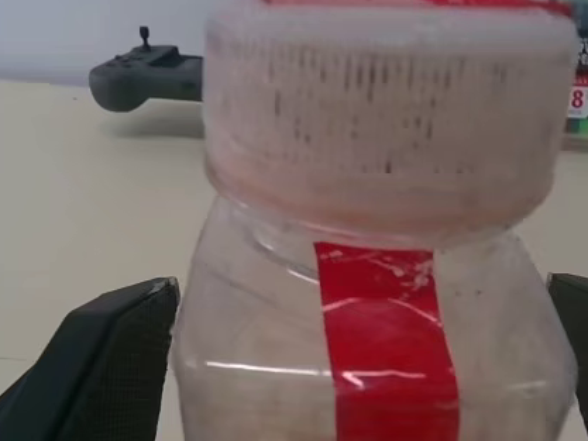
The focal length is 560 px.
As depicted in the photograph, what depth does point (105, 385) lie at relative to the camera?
0.224ft

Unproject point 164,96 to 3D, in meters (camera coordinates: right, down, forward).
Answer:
(-0.103, -0.099, 0.457)

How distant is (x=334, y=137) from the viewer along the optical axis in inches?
2.27

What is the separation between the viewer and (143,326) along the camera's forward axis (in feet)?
0.27

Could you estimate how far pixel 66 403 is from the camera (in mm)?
61

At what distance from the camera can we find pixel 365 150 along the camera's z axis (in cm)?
5.7

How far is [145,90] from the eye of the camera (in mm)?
455

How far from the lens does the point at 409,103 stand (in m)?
0.06

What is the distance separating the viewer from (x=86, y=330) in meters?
0.07

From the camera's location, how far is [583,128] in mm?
468
